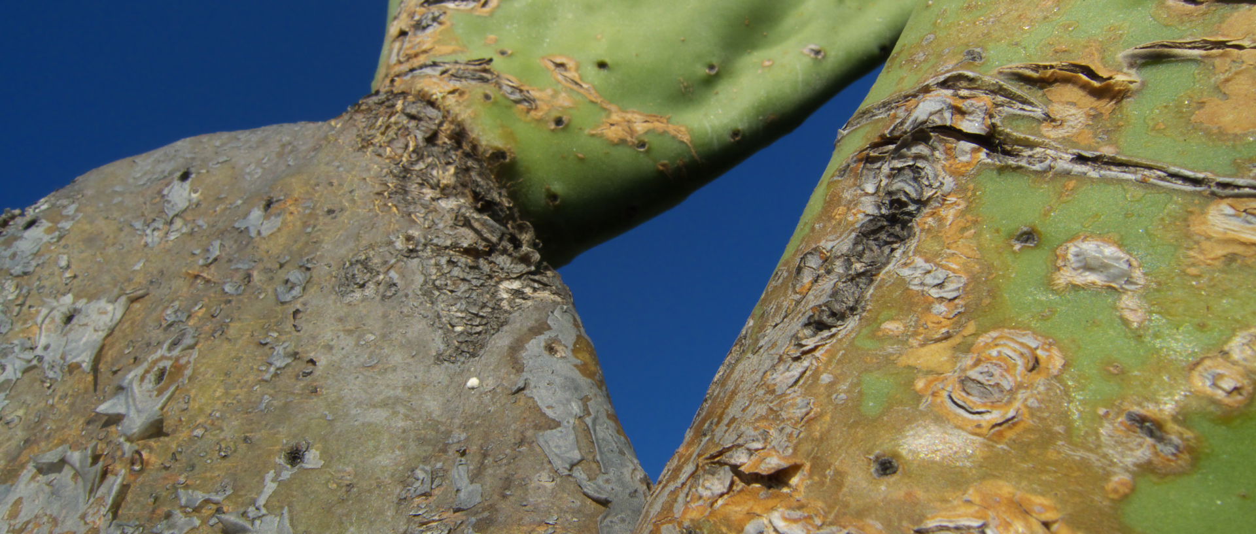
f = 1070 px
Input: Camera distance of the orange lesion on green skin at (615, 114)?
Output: The distance between the lens and the orange lesion on green skin at (615, 114) is 0.341 metres.
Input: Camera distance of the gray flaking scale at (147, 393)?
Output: The distance between the lens and the gray flaking scale at (147, 393) is 0.269 metres.
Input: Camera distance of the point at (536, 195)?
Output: The distance between the lens and the point at (536, 195) is 0.332 metres.
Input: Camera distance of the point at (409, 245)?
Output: The distance between the lens and the point at (409, 245) is 0.293 metres.
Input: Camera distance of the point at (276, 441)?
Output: The distance between the lens and the point at (276, 441) is 0.254 metres.
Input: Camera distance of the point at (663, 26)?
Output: The distance between the lens and the point at (663, 26) is 0.357 metres.
